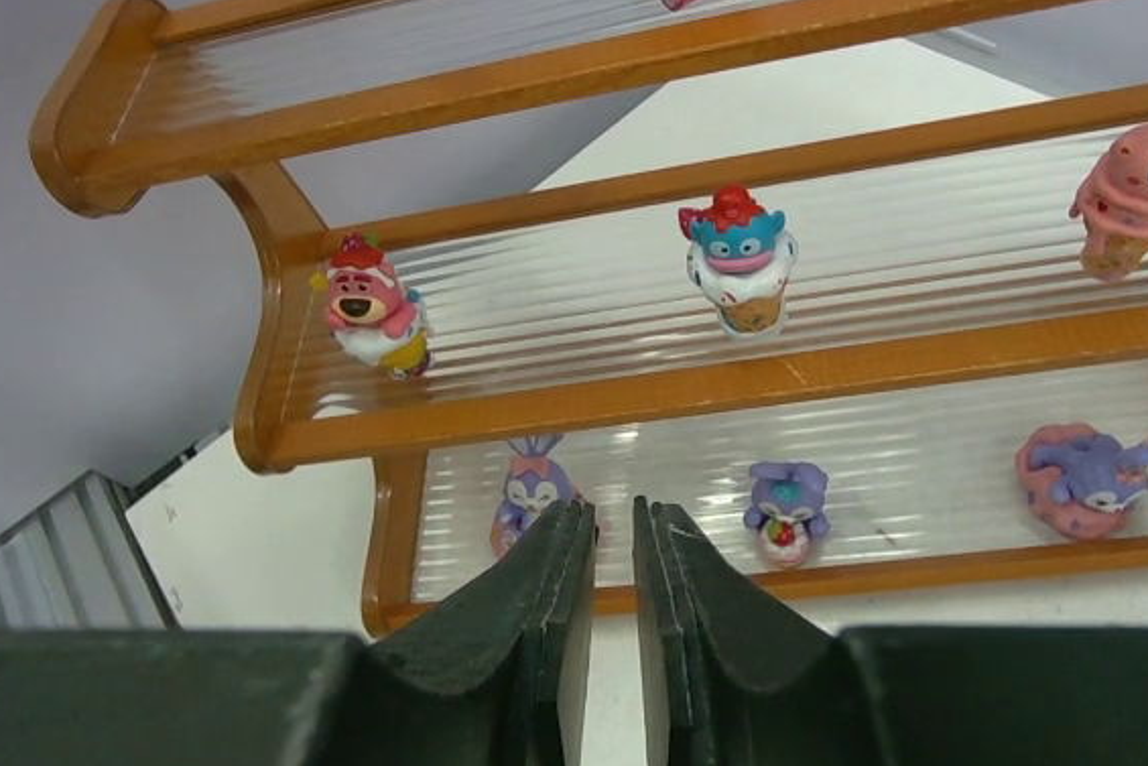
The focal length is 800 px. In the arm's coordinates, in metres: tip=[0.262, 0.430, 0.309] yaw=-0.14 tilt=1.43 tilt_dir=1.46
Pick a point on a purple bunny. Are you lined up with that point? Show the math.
Purple bunny: at (1106, 476)
Spot straight below the gripper: (701, 664)
Offset right in the picture ~ 0.188 m
Offset up in the picture ~ 0.099 m
Picture right, in the arm's axes = (cos(yaw), sin(yaw)) = (cos(-0.14), sin(-0.14)) = (0.990, -0.140)
Picture up, in the arm's axes = (-sin(yaw), cos(yaw)) = (0.140, 0.990)
Move = offset right * picture right + offset up * picture up = 0.188 * (0.990, -0.140) + 0.099 * (0.140, 0.990) = (0.200, 0.072) m
New position = tip + move = (0.262, 0.430) + (0.200, 0.072) = (0.462, 0.502) m
Distance to move = sqrt(0.200**2 + 0.072**2) = 0.213 m
Lined up (within 0.02 m)? 0.213 >= 0.02, so no
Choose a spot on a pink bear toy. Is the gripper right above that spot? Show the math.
Pink bear toy: at (1138, 200)
Spot straight below the gripper: (701, 664)
Offset right in the picture ~ 0.169 m
Offset up in the picture ~ 0.140 m
Picture right, in the arm's axes = (cos(yaw), sin(yaw)) = (cos(-0.14), sin(-0.14)) = (0.990, -0.140)
Picture up, in the arm's axes = (-sin(yaw), cos(yaw)) = (0.140, 0.990)
Move = offset right * picture right + offset up * picture up = 0.169 * (0.990, -0.140) + 0.140 * (0.140, 0.990) = (0.187, 0.115) m
New position = tip + move = (0.262, 0.430) + (0.187, 0.115) = (0.449, 0.545) m
Distance to move = sqrt(0.187**2 + 0.115**2) = 0.220 m
Lined up (within 0.02 m)? 0.220 >= 0.02, so no
